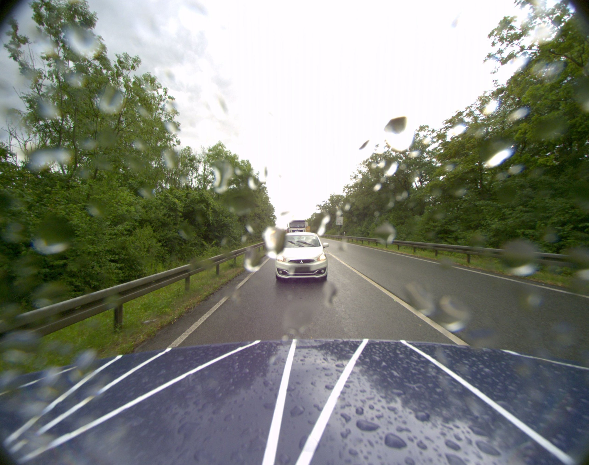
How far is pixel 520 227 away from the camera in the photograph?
28.6 feet

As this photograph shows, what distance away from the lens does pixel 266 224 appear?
1769 inches

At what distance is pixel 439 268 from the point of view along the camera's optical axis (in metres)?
8.50

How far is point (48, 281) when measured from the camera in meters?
5.15

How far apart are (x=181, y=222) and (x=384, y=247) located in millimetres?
15530

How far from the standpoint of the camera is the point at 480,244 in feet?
35.2

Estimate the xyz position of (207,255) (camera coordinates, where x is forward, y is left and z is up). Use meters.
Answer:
(13.49, 5.58, -1.47)

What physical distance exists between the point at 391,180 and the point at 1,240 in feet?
95.1

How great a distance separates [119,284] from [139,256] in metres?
1.08

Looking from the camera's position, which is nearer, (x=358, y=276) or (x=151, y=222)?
(x=358, y=276)

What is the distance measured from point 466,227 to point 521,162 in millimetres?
4493

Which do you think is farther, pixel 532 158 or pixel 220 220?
pixel 220 220

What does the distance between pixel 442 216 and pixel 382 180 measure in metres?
11.4

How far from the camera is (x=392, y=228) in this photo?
21.6 m

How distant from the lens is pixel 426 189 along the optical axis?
17001 mm

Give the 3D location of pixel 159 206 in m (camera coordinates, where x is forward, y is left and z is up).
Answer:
(10.22, 6.52, 1.28)

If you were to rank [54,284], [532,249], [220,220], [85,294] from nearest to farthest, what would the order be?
[54,284]
[85,294]
[532,249]
[220,220]

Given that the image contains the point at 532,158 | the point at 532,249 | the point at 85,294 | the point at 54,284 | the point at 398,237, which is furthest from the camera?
the point at 398,237

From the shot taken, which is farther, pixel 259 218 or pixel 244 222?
pixel 259 218

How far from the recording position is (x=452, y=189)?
14.1 meters

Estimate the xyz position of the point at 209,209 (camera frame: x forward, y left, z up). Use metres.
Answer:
(13.76, 5.55, 1.52)

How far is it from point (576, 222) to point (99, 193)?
1646 centimetres

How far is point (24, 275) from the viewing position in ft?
14.3
